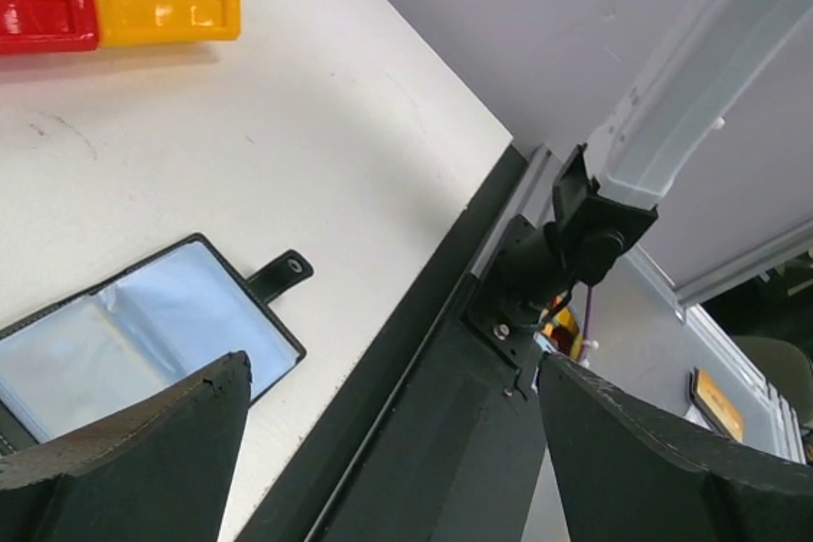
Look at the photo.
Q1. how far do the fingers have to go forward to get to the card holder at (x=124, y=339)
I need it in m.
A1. About 0.084 m

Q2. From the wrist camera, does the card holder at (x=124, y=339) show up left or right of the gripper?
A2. Left

